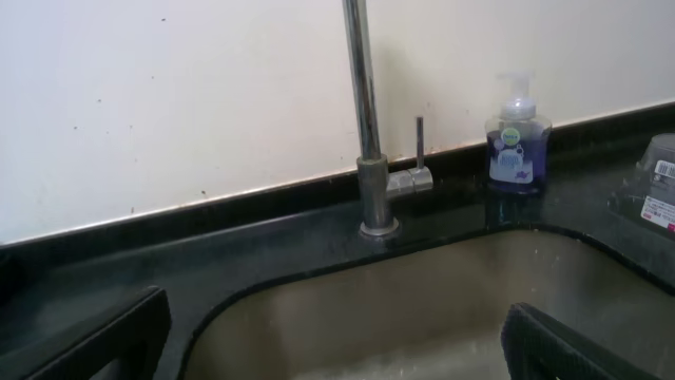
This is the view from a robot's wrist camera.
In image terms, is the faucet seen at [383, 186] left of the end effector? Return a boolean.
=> false
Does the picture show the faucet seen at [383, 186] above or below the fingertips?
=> above
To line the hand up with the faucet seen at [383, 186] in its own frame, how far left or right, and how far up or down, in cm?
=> 5.2 cm to the right / 11.7 cm down
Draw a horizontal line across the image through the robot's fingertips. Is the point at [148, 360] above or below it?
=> below
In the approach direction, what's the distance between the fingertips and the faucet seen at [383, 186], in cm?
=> 30.9 cm
